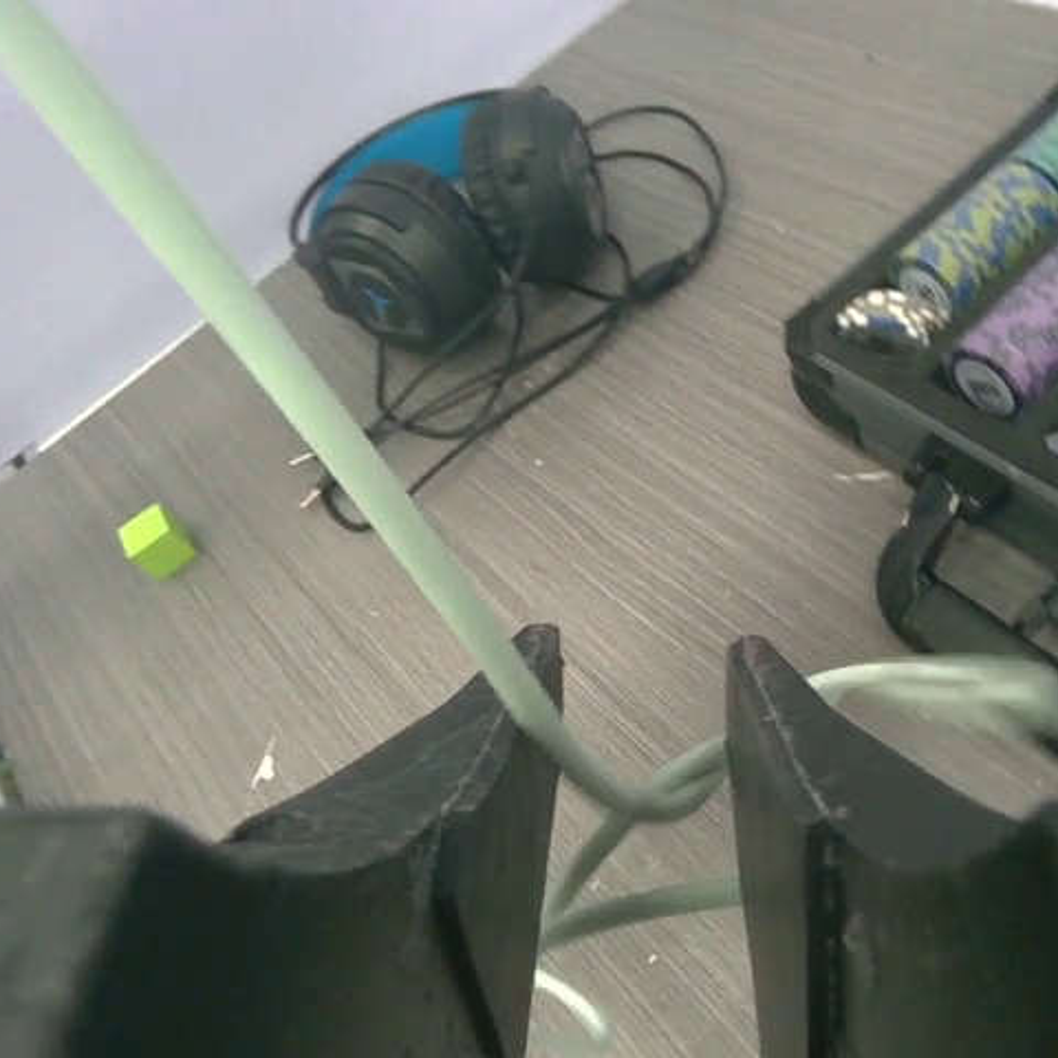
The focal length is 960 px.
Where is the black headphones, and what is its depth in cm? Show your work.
Position in the image: (452, 210)
Opposite edges: (323, 291), (588, 142)
Span in the image = sqrt((588 - 323)^2 + (291 - 142)^2) = 304 px
Actual span ≈ 16.2 cm
Depth = focal length * actual span / span in the image = 960 * 16.2 / 304 = 51.2 cm
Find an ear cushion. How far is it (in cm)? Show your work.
Position in the image: (530, 177)
Opposite edges: (506, 91), (558, 280)
Span in the image = sqrt((558 - 506)^2 + (280 - 91)^2) = 196 px
Actual span ≈ 9.7 cm
Depth = focal length * actual span / span in the image = 960 * 9.7 / 196 = 47.5 cm
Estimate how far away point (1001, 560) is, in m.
0.38
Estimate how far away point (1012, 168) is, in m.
0.40
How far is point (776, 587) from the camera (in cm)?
40.1
